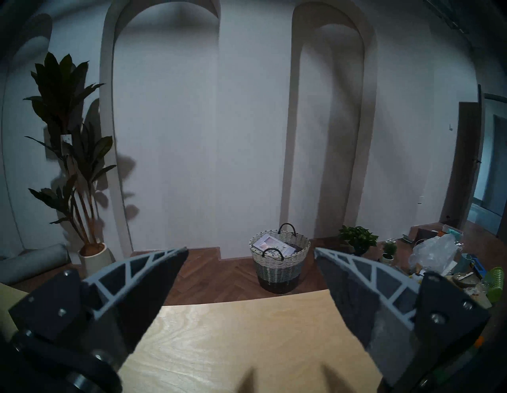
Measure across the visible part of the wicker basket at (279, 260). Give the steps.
Physical size ≈ 34.9 cm
Edge pixels: (255, 266), (308, 252)
Size in the image = sqrt((308 - 255)^2 + (266 - 252)^2) = 55 px
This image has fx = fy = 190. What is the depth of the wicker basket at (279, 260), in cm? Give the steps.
Depth = focal length * physical size / size in the image = 190 * 34.9 / 55 = 120.6 cm
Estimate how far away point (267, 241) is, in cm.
130.0
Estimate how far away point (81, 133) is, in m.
1.081
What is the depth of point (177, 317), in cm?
27.7
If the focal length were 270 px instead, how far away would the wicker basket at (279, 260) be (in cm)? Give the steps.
Depth = focal length * physical size / size in the image = 270 * 34.9 / 55 = 171.3 cm
